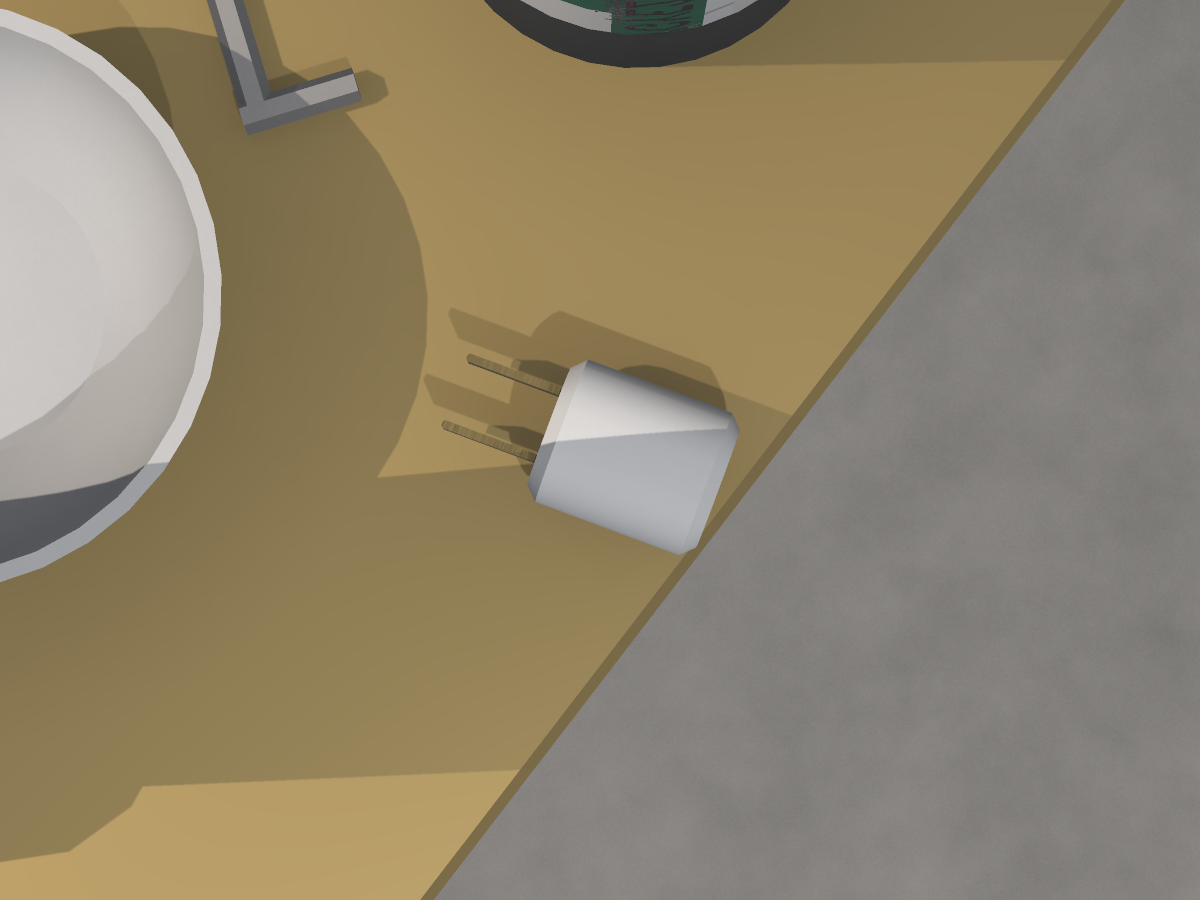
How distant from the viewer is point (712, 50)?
0.660 meters

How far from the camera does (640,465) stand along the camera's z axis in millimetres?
639

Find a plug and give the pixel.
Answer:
(624,454)

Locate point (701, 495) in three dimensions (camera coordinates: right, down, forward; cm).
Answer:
(1.8, 0.8, 63.9)

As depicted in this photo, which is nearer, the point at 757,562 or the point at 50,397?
the point at 50,397

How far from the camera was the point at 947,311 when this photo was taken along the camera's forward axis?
1449 mm

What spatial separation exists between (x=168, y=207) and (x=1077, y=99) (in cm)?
86.1

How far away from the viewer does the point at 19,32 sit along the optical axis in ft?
2.060

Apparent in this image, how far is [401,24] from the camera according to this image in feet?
2.178

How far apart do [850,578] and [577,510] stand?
31.80 inches

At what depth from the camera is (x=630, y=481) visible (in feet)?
2.097

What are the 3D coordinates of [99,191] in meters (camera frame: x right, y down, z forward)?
(-0.090, -0.047, 0.653)

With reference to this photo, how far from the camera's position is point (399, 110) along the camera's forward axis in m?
0.663

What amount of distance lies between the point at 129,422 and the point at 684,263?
10.5cm

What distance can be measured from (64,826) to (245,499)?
68 millimetres

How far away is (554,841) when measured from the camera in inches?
56.71

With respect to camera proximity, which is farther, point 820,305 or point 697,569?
point 697,569
